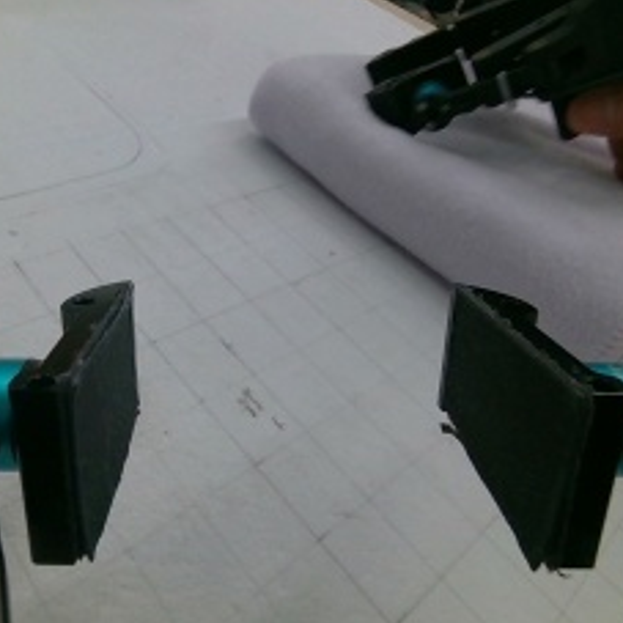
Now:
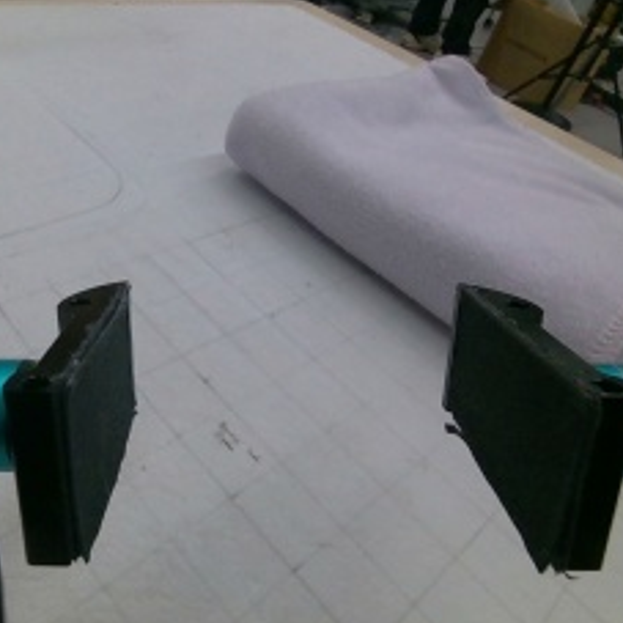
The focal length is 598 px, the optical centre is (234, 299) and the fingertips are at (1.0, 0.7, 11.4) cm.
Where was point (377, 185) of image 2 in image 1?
[399, 162]
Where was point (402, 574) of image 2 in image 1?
[428, 547]
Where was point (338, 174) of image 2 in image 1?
[360, 148]
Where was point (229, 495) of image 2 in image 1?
[253, 462]
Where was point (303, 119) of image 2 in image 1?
[325, 91]
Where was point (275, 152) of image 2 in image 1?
[298, 122]
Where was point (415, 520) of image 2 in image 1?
[442, 493]
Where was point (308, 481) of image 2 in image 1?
[333, 450]
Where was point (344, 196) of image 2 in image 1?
[366, 170]
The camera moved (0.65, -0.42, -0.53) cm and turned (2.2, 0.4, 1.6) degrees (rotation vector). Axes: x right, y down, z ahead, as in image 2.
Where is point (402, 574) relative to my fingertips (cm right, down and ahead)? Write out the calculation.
In image 1: (428, 547)
Lens distortion: small
With the camera's turn undone = (428, 547) rotated by (-2.2, -0.4, -1.6) degrees = (434, 568)
Shift in x = 434 - 402 = 32 px
Pixels from centre = 434 - 234 = 200 px
Depth = (focal length × move right - pixels from centre × move ahead) / shift = (598 × 0.65 - 200 × (-0.53)) / 32 = (388.7 - (-106)) / 32 = 494.7 / 32 = 15.5 cm
Right of the camera = (x - centre x) × depth / focal length = (402 - 234) × 15.5 / 598 = 4.4 cm
Down from the camera = (y - centre y) × depth / focal length = (574 - 299) × 15.5 / 598 = 7.1 cm
From the fingertips = (right, down, depth) - fingertips = (4.4, 7.1, 15.5) - (1.0, 0.7, 11.4) = (3.4, 6.4, 4.1) cm
Between the fingers? no
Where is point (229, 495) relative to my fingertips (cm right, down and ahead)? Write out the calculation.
In image 1: (253, 462)
Lens distortion: small
With the camera's turn undone = (253, 462) rotated by (-2.2, -0.4, -1.6) degrees = (254, 486)
Shift in x = 254 - 229 = 25 px
Pixels from centre = 254 - 234 = 20 px
Depth = (focal length × move right - pixels from centre × move ahead) / shift = (598 × 0.65 - 20 × (-0.53)) / 25 = (388.7 - (-10.6)) / 25 = 399.3 / 25 = 16.0 cm
Right of the camera = (x - centre x) × depth / focal length = (229 - 234) × 16.0 / 598 = -0.1 cm
Down from the camera = (y - centre y) × depth / focal length = (495 - 299) × 16.0 / 598 = 5.2 cm
From the fingertips = (right, down, depth) - fingertips = (-0.1, 5.2, 16.0) - (1.0, 0.7, 11.4) = (-1.1, 4.5, 4.6) cm
Between the fingers? no
